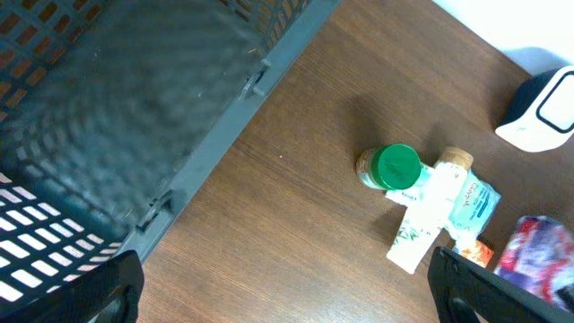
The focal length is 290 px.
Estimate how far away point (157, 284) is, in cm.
42.7
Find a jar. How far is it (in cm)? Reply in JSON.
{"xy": [389, 166], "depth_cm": 40.5}
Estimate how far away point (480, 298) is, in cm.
7.1
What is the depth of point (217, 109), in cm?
42.6
